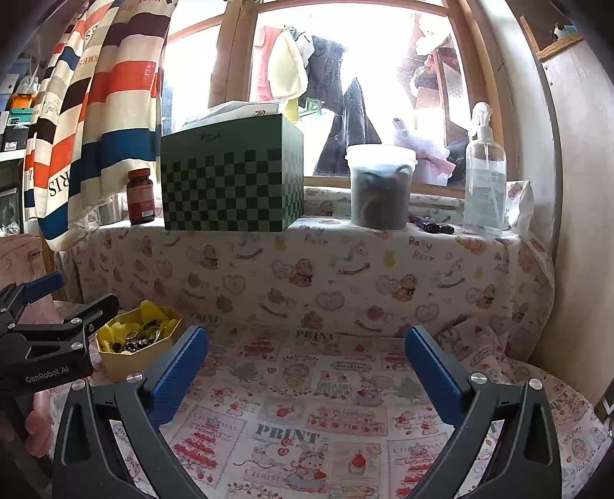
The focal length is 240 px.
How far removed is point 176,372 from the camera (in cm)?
7.0

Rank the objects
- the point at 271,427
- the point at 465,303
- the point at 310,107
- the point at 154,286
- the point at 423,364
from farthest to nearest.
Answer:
the point at 310,107, the point at 154,286, the point at 465,303, the point at 271,427, the point at 423,364

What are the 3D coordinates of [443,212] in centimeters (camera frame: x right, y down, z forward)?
(23.1, -7.9, 34.6)

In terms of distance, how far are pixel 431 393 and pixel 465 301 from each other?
26.4 centimetres

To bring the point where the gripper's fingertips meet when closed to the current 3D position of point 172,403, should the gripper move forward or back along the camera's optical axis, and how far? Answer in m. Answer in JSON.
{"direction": "back", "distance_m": 0.067}

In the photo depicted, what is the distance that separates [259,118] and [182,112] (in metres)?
0.35

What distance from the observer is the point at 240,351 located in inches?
10.56

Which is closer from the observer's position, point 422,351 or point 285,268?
point 422,351

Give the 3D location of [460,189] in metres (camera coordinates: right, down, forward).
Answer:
(0.296, -0.134, 0.371)

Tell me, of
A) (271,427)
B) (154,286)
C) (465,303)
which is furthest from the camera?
(154,286)

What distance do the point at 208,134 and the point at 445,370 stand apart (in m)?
0.30

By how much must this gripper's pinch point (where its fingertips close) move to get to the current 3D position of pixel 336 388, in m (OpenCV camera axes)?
(0.028, 0.093, 0.082)

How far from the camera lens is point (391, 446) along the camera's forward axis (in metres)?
0.14

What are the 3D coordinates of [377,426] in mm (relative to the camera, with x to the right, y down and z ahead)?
(62, 147, 163)

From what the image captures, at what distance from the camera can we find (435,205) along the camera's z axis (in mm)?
350

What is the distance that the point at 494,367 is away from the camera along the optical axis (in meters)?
0.18

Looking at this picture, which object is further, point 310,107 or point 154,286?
point 310,107

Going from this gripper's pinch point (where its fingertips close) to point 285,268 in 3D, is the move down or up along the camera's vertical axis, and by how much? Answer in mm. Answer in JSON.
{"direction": "up", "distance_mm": 24}

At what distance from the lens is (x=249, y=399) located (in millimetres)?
195

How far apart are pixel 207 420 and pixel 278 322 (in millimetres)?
180

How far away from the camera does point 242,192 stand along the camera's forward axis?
0.826 feet

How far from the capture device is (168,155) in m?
0.25

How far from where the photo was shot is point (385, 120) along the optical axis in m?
0.70

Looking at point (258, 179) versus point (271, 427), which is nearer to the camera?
point (271, 427)

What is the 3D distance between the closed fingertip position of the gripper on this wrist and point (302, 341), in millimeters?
181

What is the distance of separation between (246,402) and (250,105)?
342 millimetres

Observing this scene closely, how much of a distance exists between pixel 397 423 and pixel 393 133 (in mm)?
485
